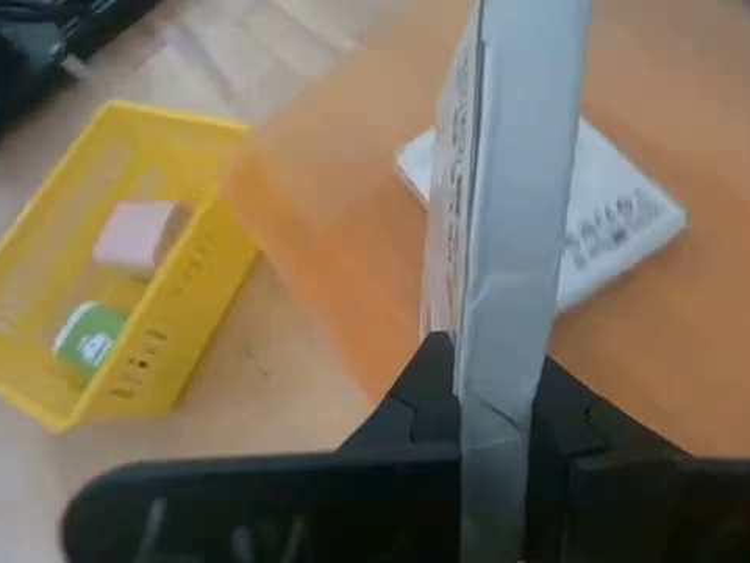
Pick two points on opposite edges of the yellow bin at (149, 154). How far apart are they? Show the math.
Actual size ≈ 15.3 cm
Edge pixels: (27, 411), (210, 120)
Size in pixels = √((210 - 27)² + (411 - 120)²) = 344 px
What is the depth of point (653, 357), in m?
0.207
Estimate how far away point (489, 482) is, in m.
0.078
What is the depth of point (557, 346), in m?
0.219
